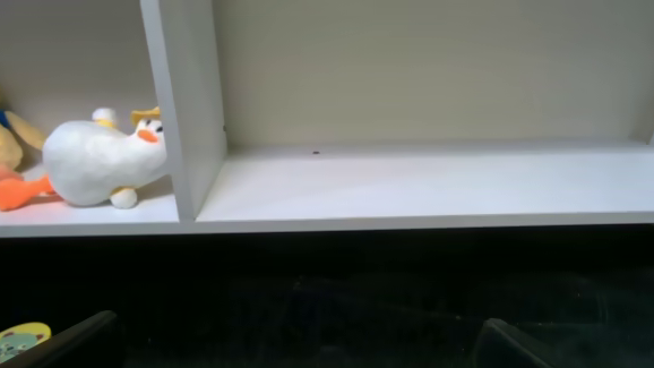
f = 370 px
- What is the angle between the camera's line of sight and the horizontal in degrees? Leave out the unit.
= 26
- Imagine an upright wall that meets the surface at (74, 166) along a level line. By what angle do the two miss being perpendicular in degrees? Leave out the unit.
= 76
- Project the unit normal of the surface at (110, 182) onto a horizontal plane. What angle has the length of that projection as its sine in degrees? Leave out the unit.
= 81
